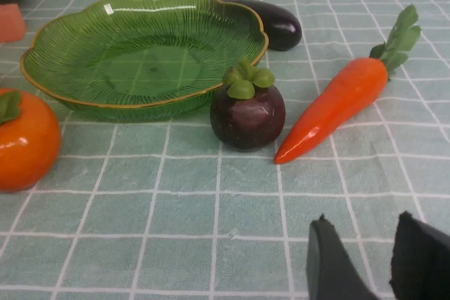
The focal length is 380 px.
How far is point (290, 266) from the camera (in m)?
0.240
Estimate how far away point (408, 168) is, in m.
0.299
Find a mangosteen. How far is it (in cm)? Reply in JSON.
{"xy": [248, 113], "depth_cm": 28.8}
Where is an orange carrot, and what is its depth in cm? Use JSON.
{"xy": [357, 84], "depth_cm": 32.8}
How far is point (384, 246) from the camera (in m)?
0.249
